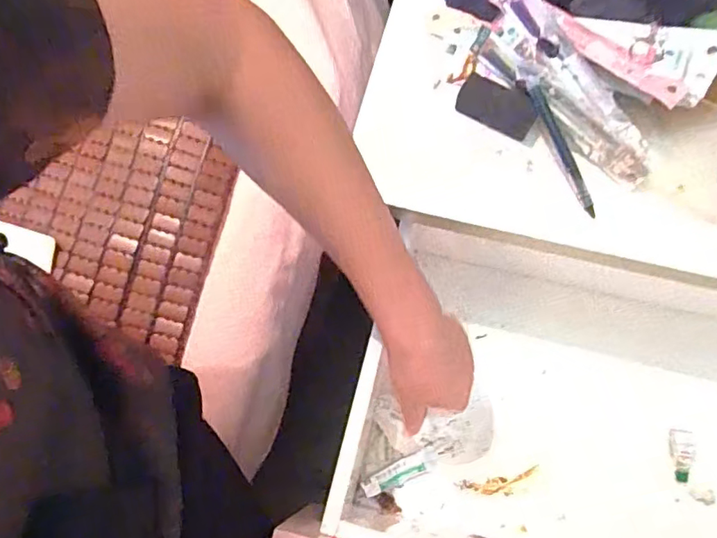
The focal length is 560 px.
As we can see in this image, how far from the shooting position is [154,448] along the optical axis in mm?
348

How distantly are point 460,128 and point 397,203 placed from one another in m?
0.088

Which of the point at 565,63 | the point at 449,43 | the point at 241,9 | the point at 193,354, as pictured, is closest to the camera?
the point at 241,9

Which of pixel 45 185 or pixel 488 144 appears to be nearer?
pixel 488 144

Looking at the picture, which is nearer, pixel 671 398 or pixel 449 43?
pixel 449 43

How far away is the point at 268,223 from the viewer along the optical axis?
57.2 cm

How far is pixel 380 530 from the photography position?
0.540 meters

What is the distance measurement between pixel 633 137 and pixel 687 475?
336 millimetres

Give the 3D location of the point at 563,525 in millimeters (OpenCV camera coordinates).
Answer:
(203, 254, 538)

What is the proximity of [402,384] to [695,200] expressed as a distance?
0.901ft

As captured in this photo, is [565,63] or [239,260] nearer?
[565,63]

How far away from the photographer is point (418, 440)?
1.835ft

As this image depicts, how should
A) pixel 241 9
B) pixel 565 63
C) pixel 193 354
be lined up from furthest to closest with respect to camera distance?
pixel 193 354, pixel 565 63, pixel 241 9

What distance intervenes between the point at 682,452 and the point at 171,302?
0.521m

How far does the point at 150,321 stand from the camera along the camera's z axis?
0.542 m

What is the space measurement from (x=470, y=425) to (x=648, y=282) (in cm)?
24.9

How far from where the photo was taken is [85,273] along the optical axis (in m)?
0.542

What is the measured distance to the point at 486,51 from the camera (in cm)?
46.1

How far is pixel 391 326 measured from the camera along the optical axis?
398 millimetres

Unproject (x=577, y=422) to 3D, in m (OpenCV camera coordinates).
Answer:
(0.228, 0.160, 0.568)

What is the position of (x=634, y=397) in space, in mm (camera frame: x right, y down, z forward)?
(291, 135, 574)

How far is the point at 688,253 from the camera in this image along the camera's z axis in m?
0.427

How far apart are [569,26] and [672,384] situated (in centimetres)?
38.0
